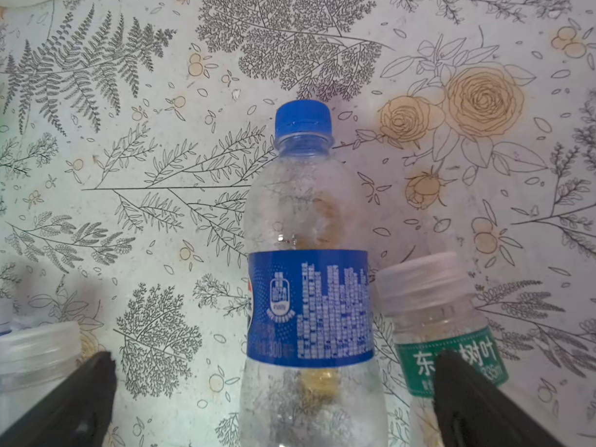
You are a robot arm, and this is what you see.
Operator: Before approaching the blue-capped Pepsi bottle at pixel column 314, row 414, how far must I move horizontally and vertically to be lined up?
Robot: 1.7 centimeters right, 4.5 centimeters down.
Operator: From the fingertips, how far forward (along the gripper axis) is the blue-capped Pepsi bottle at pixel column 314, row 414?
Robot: 1.5 centimeters.
